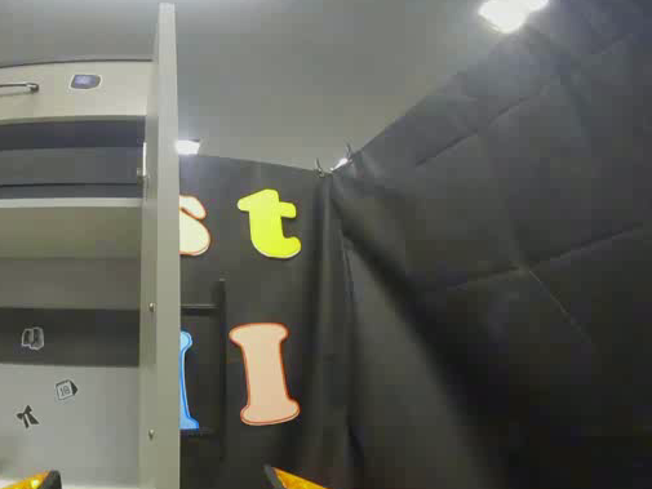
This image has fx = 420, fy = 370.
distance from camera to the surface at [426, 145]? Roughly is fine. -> It's roughly 116 centimeters from the lens.
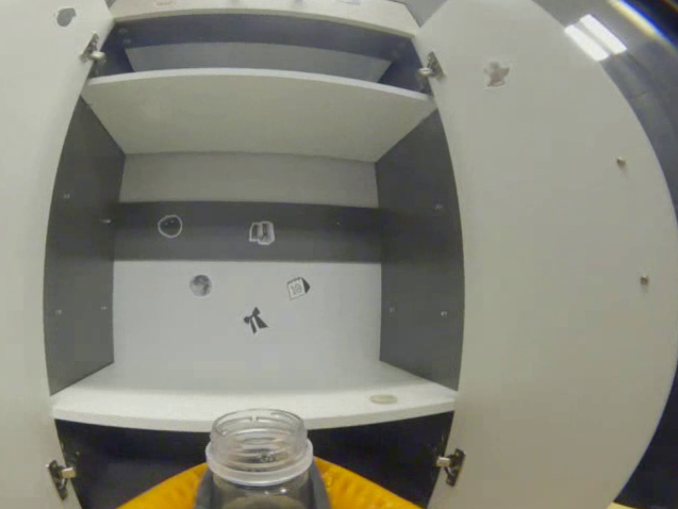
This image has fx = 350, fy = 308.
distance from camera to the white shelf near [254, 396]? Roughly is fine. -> It's roughly 38 centimeters from the lens.
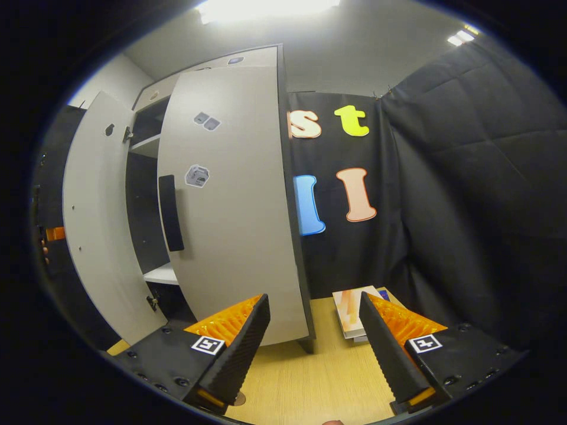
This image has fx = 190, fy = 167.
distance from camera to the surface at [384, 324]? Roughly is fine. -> It's roughly 8 centimeters from the lens.
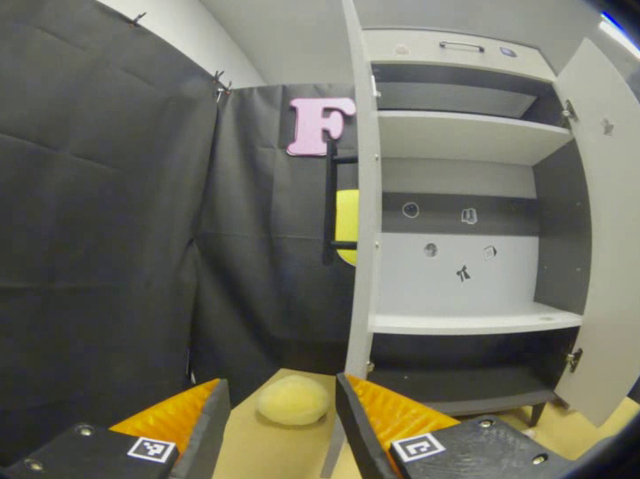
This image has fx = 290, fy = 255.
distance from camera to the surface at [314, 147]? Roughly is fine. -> It's roughly 110 centimeters from the lens.
